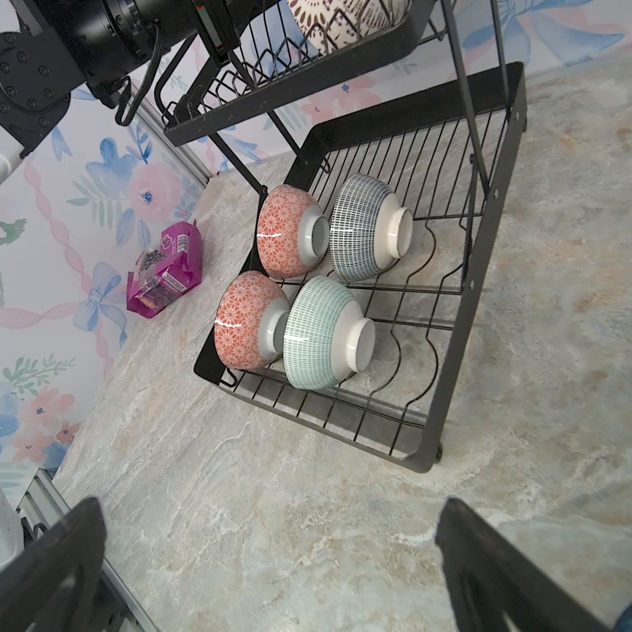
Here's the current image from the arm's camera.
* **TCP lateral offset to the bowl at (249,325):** 3.0 centimetres to the left.
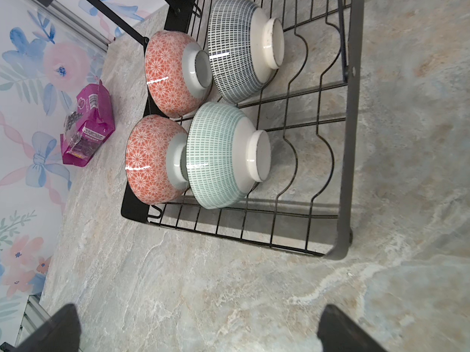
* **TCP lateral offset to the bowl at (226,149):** 2.2 centimetres to the right.
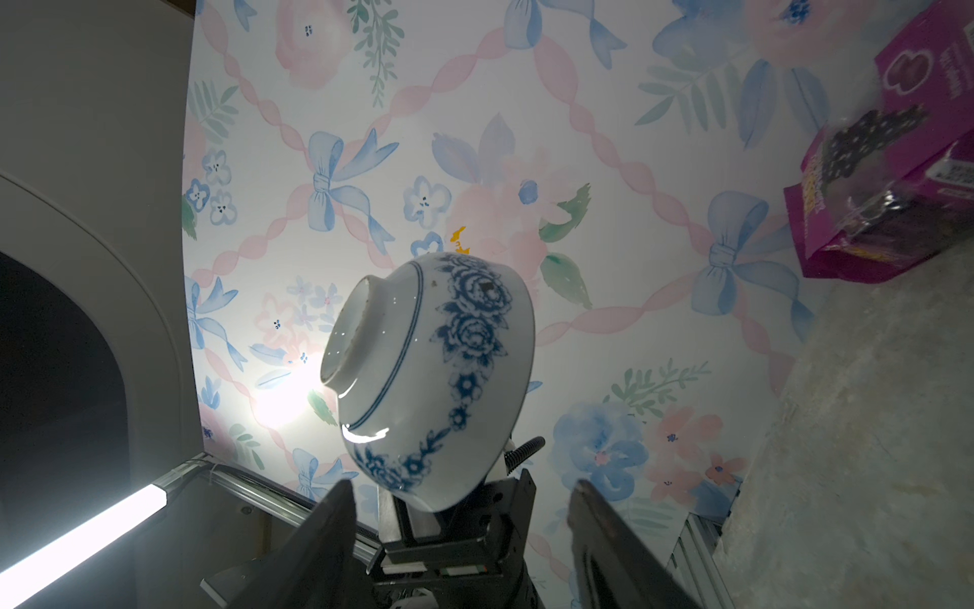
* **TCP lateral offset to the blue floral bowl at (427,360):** 1.4 centimetres to the left.
